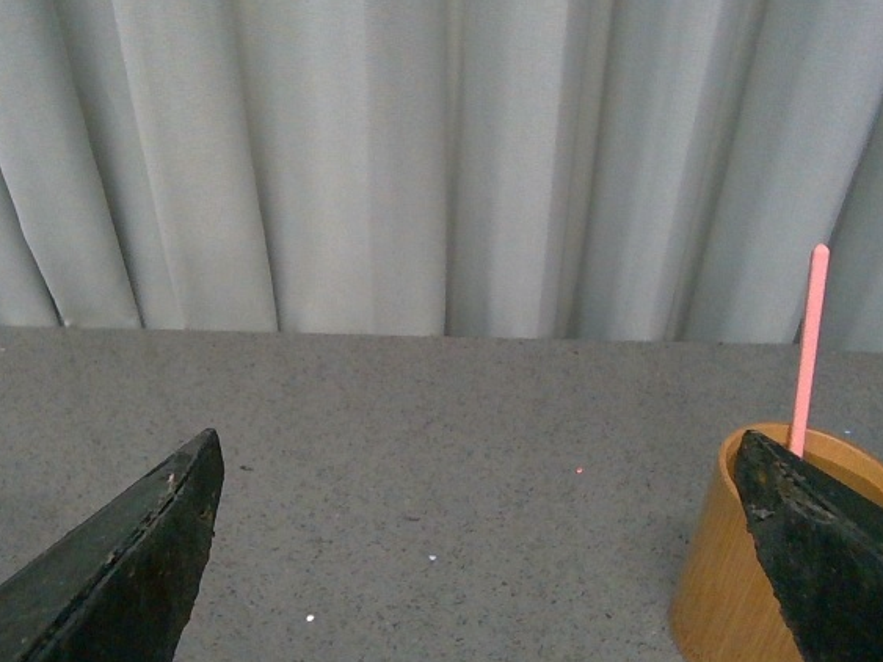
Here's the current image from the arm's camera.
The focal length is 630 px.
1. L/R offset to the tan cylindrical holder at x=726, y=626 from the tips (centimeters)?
Around 14.9 centimeters to the right.
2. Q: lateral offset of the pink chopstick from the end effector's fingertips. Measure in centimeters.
Close to 19.8 centimeters to the right.
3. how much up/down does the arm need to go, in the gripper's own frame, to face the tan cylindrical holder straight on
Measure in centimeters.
Jog 22.8 centimeters down.
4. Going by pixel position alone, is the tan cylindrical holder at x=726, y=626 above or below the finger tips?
In the frame, the tan cylindrical holder at x=726, y=626 is below the finger tips.
